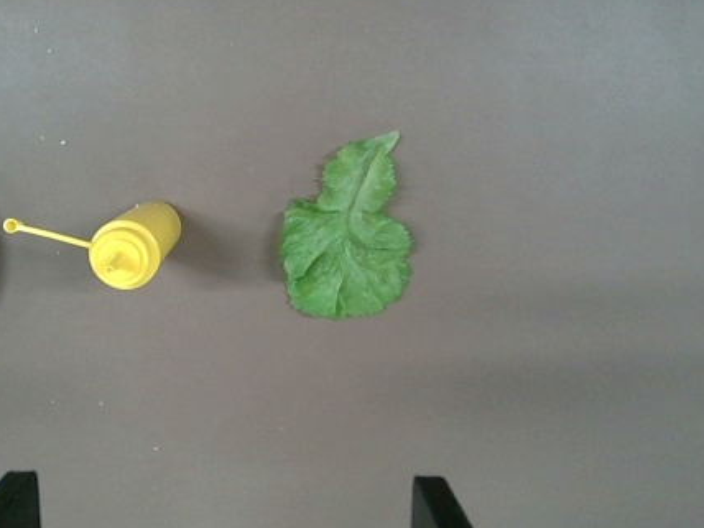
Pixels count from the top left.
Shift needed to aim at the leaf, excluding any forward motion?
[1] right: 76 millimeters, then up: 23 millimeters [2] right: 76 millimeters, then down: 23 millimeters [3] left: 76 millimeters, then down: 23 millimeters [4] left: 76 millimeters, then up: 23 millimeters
[1] right: 76 millimeters, then up: 23 millimeters
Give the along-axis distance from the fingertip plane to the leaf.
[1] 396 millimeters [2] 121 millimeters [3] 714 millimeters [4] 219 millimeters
[1] 396 millimeters
